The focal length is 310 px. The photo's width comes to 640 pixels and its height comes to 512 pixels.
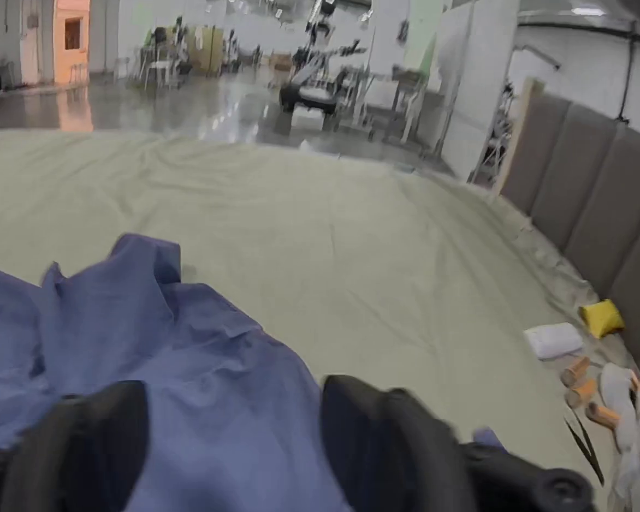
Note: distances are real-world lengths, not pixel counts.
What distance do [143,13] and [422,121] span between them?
18.555ft

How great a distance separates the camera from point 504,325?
0.364 meters

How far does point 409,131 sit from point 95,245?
3.964 meters

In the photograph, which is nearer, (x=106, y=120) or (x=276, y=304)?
(x=276, y=304)

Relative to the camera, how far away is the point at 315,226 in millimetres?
441

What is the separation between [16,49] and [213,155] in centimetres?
752.1

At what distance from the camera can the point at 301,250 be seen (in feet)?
1.271

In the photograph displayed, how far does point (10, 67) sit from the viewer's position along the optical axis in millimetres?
3313

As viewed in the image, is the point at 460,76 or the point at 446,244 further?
the point at 460,76

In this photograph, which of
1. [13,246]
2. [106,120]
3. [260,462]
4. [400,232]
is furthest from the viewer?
[106,120]

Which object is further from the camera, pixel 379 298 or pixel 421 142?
pixel 421 142

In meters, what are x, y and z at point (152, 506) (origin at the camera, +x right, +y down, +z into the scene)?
(-0.089, 0.156, 0.129)

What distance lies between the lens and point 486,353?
31.9 centimetres

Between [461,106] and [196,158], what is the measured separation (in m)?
2.688

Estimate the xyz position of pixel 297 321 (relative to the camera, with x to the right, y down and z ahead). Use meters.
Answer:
(-0.020, 0.063, 0.293)

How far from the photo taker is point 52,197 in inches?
13.41

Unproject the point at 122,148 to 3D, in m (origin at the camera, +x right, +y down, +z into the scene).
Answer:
(-0.406, -0.231, 0.531)

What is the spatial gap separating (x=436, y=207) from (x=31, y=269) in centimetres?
67.4

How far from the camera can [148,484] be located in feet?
0.447

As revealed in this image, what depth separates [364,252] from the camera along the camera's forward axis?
41.7 cm

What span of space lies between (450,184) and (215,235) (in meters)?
0.630

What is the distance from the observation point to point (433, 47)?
2898 millimetres

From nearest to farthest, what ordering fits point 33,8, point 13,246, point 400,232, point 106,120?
point 13,246 < point 400,232 < point 106,120 < point 33,8
